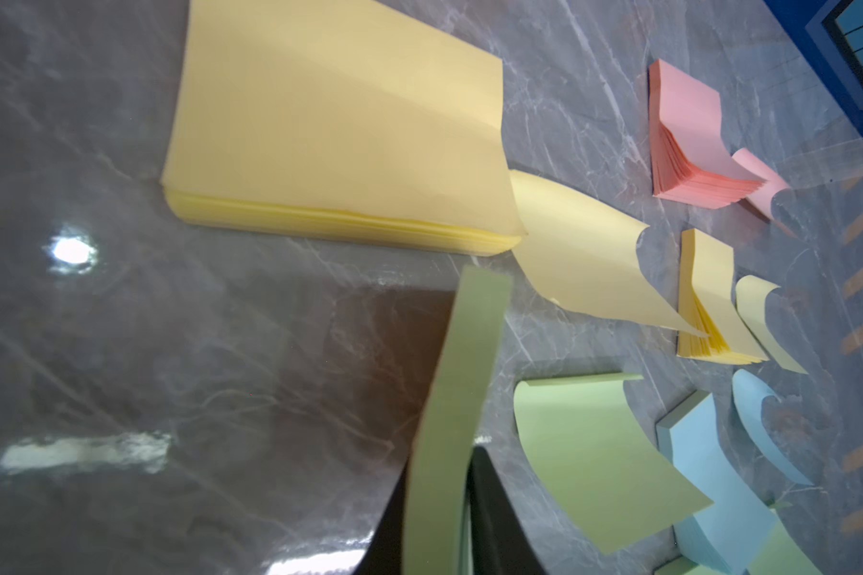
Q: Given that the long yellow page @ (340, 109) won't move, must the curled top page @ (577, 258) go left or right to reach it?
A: left
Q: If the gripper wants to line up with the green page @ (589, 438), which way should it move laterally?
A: right
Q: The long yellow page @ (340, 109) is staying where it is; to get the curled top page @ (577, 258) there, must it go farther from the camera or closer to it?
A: closer
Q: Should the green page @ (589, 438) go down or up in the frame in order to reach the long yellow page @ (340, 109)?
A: up
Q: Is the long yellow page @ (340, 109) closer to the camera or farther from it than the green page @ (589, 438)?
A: closer
